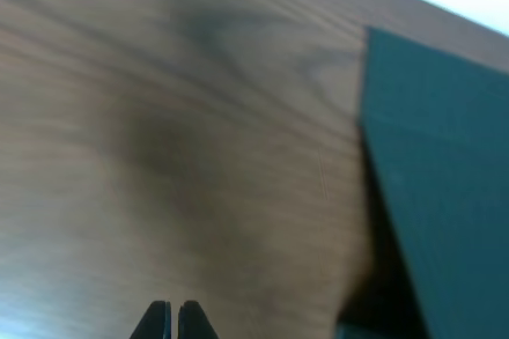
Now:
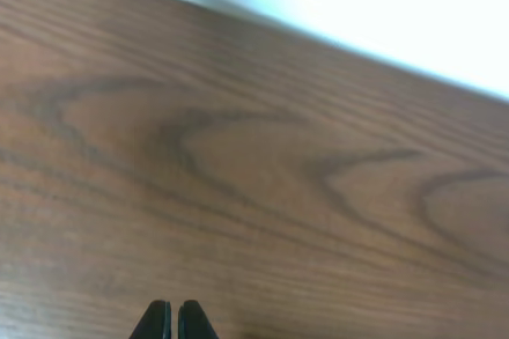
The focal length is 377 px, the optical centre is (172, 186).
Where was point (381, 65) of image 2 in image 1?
[475, 26]
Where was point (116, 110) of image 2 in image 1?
[261, 42]
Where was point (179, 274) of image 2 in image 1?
[311, 188]
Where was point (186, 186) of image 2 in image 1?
[317, 113]
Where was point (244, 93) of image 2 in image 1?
[364, 38]
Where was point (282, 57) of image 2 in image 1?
[395, 11]
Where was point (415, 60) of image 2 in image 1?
[506, 23]
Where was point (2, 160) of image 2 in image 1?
[170, 74]
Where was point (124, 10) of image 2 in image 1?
out of view
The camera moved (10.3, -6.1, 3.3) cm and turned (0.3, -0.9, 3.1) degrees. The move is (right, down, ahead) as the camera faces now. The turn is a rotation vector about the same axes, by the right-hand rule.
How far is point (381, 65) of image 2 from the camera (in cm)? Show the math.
Same point in image 1: (475, 26)
Lens distortion: small
Without the rotation = (475, 26) rotated by (-0.3, 0.9, -3.1) degrees = (475, 10)
Parallax in x = 475 - 381 = 94 px
Pixels from centre = 475 - 172 = 303 px
Depth = (focal length * move right - pixels from centre * move ahead) / parallax = (377 * 10.3 - 303 * 3.3) / 94 = (3883.1 - 999.9) / 94 = 2883.2 / 94 = 30.7 cm
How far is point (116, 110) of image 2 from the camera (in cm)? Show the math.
Same point in image 1: (261, 42)
Lens distortion: small
Without the rotation = (261, 42) rotated by (-0.3, 0.9, -3.1) degrees = (259, 39)
Parallax in x = 259 - 116 = 143 px
Pixels from centre = 259 - 172 = 87 px
Depth = (focal length * move right - pixels from centre * move ahead) / parallax = (377 * 10.3 - 87 * 3.3) / 143 = (3883.1 - 287.1) / 143 = 3596 / 143 = 25.1 cm
